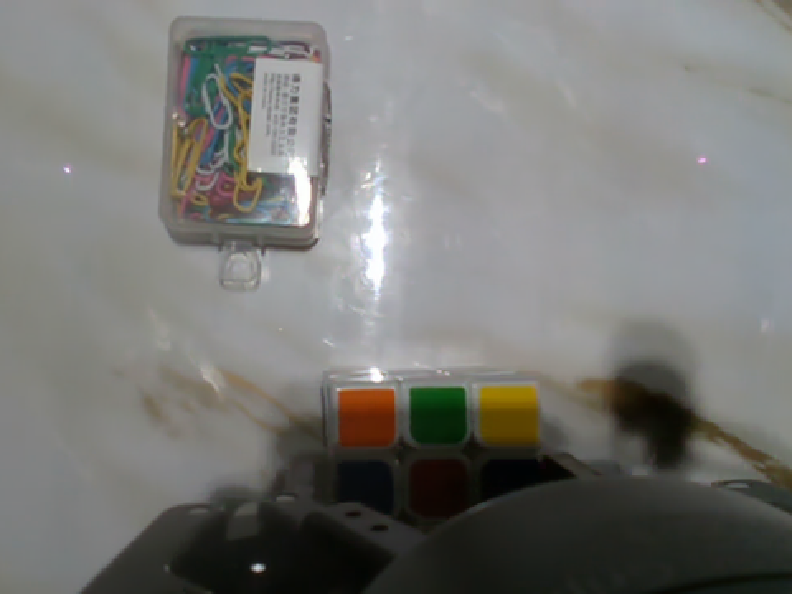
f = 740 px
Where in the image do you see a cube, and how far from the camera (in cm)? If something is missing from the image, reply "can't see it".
(x=434, y=433), 17.9 cm
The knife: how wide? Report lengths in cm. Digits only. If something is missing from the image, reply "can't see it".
can't see it
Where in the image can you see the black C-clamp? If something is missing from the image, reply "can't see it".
can't see it
